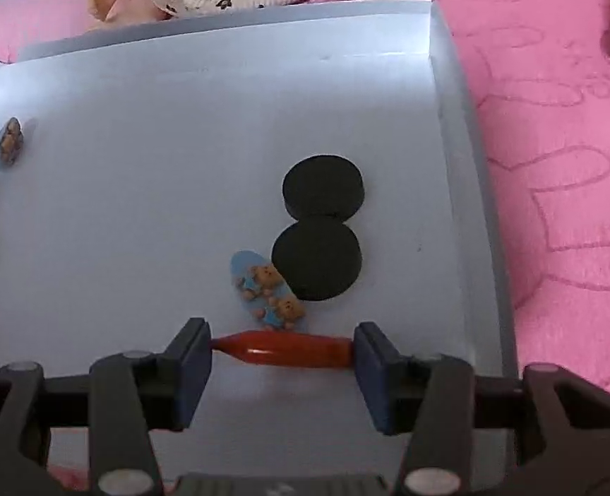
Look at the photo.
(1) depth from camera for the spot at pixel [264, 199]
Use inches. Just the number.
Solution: 8.6
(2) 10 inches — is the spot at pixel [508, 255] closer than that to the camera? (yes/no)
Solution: yes
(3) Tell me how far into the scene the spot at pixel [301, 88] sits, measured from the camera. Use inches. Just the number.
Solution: 10.1
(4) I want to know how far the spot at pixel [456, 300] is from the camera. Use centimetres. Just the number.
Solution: 18.3
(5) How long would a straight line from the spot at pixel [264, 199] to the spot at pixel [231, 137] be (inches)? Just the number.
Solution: 1.7
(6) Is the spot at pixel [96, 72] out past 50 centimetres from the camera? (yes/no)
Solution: no
